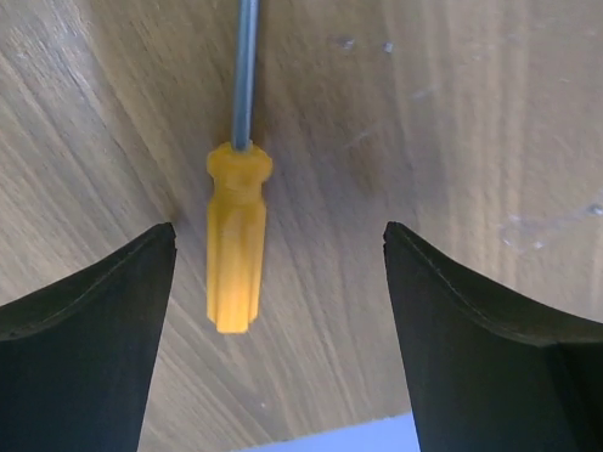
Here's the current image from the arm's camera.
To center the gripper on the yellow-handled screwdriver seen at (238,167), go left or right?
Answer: left
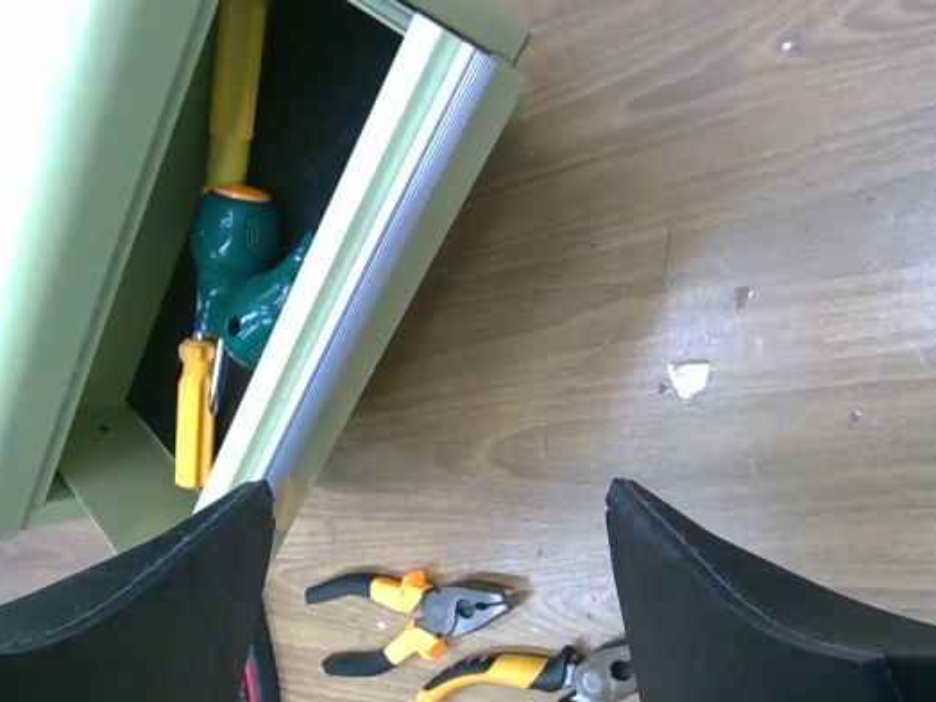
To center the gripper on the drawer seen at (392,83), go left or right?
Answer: left
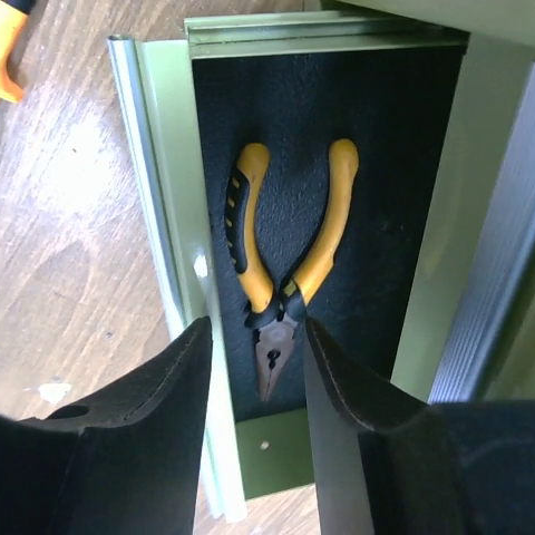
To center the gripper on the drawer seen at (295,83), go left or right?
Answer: right
